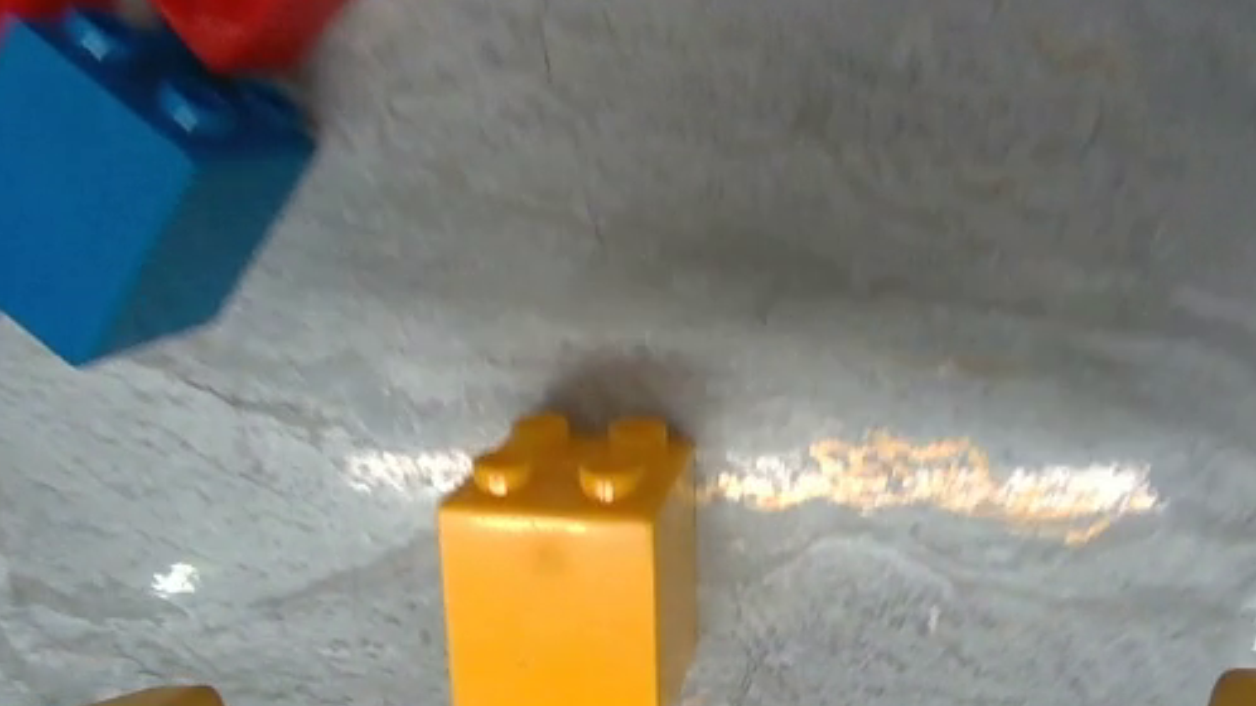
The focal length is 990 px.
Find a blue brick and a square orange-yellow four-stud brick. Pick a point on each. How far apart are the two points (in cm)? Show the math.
Blue brick: pixel (109, 192), depth ≈ 13.3 cm
Square orange-yellow four-stud brick: pixel (568, 530), depth ≈ 13.5 cm
Difference in the image plane ≈ 7.8 cm
Depth difference = 13.5 - 13.3 = 0.2 cm
Distance = √(difference in the image plane² + depth difference²) = √(7.8² + 0.2²) = 7.8 cm
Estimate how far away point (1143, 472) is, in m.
0.152
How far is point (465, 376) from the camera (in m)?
0.166
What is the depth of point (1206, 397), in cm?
14.7
